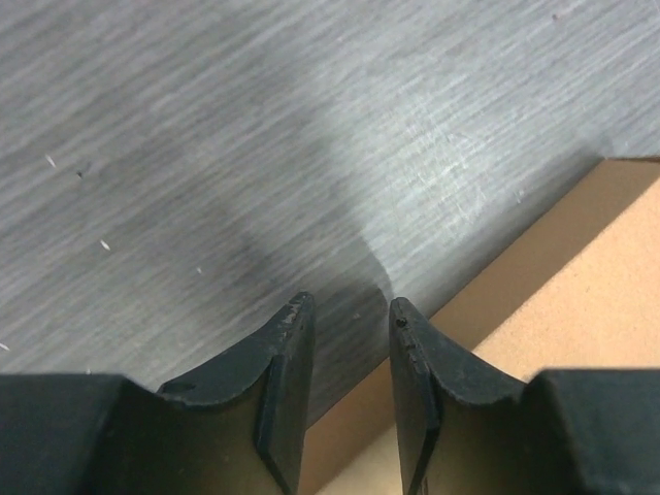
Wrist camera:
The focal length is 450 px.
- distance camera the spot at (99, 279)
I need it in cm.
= 13.5
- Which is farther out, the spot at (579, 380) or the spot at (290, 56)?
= spot at (290, 56)
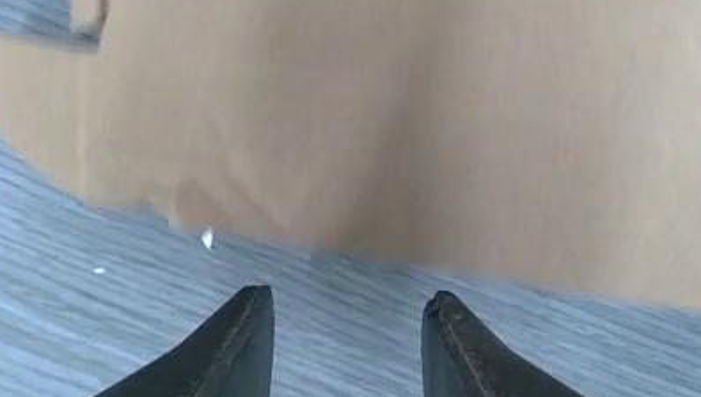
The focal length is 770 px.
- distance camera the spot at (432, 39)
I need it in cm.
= 15.5
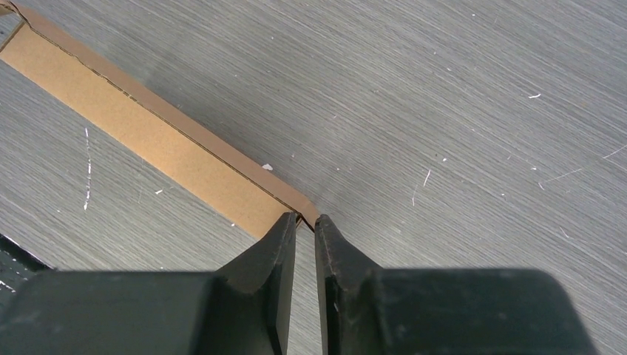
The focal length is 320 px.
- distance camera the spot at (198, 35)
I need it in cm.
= 32.1
